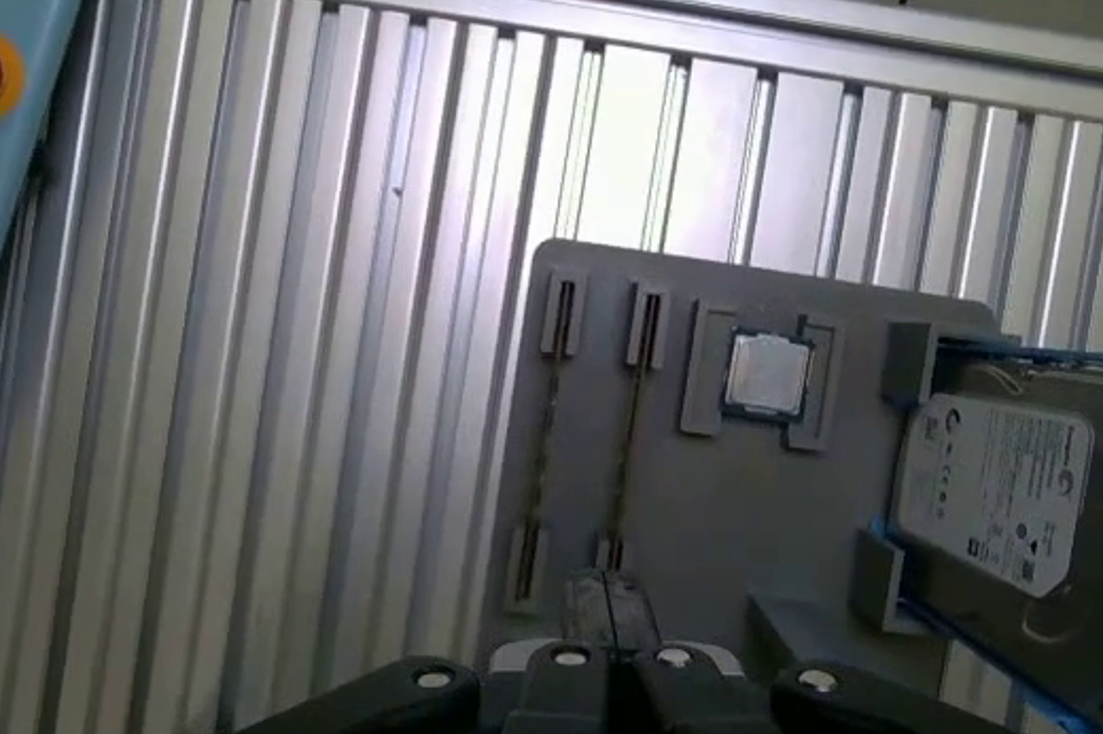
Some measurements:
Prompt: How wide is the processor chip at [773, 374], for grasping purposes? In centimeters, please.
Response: Roughly 3.5 cm.

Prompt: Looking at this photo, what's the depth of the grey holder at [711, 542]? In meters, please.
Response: Roughly 0.370 m.

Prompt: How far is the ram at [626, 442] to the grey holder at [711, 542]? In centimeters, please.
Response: Roughly 5.9 cm.

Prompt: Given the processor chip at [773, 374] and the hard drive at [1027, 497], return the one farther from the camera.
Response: The processor chip.

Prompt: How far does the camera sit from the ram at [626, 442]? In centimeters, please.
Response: Roughly 36.7 cm.

